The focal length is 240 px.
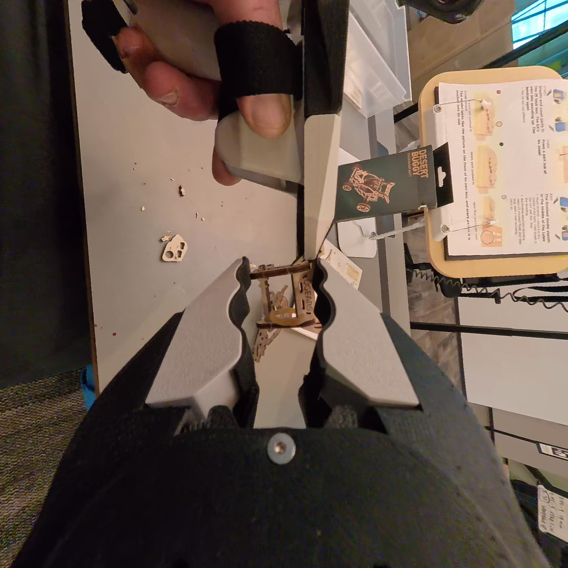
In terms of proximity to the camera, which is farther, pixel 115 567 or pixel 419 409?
pixel 419 409

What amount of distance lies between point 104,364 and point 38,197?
14.5 centimetres

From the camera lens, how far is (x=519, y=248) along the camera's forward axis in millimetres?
385

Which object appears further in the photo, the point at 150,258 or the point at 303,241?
the point at 150,258

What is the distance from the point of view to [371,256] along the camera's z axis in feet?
1.868

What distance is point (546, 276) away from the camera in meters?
1.712

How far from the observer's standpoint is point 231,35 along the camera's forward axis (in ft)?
0.295

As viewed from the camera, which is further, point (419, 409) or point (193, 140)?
point (193, 140)

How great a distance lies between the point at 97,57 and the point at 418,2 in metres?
0.265

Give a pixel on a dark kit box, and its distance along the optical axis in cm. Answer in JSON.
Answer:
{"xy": [384, 184], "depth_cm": 38.2}

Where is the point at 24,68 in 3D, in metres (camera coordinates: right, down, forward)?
(-0.202, -0.168, 0.186)

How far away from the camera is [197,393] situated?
6.3 cm

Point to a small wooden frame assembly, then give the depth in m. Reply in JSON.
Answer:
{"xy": [302, 295], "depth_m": 0.135}

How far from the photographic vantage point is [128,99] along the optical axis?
0.770ft

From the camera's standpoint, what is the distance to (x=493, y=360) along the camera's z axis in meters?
3.711

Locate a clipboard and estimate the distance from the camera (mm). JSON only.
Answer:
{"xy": [498, 169], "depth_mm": 388}

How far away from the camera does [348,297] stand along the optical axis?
0.100m

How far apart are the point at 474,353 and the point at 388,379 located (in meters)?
5.038

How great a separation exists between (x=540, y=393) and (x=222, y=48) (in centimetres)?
517.3

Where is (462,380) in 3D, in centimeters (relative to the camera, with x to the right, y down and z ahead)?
(306.0, 165.6, 408.5)
